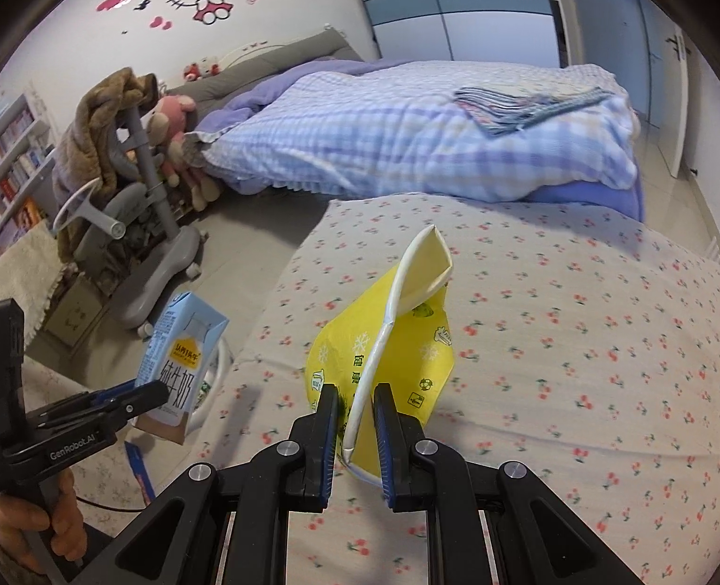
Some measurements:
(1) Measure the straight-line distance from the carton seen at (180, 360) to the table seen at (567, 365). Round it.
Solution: About 13 in, straight-line.
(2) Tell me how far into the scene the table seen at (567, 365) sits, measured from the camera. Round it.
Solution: Close to 8 in.
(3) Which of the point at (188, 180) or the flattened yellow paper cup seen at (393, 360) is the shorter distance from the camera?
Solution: Closer: the flattened yellow paper cup seen at (393, 360)
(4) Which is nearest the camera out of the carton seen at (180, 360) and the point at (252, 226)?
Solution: That would be the carton seen at (180, 360).
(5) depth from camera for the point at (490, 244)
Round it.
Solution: Estimated at 13 in.
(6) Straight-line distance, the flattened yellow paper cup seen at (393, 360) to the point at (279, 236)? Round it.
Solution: Straight line: 41 in.
